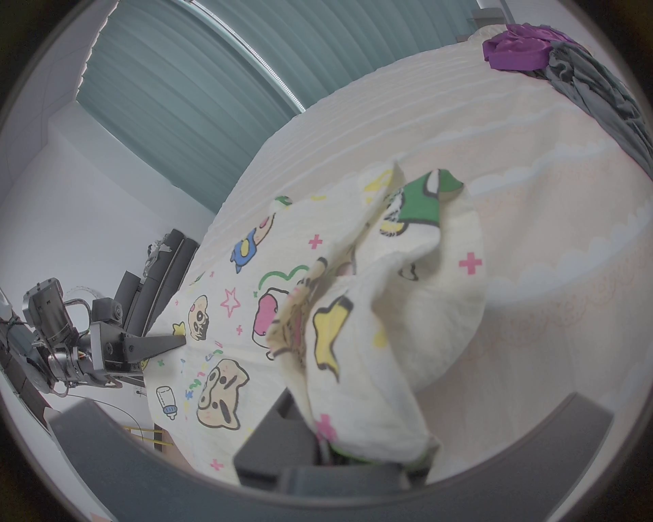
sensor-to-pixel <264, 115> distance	44.7 in
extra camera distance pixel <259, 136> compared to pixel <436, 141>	45.8 in
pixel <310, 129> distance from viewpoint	17.6 in
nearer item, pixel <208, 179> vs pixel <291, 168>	Pixel <291, 168>
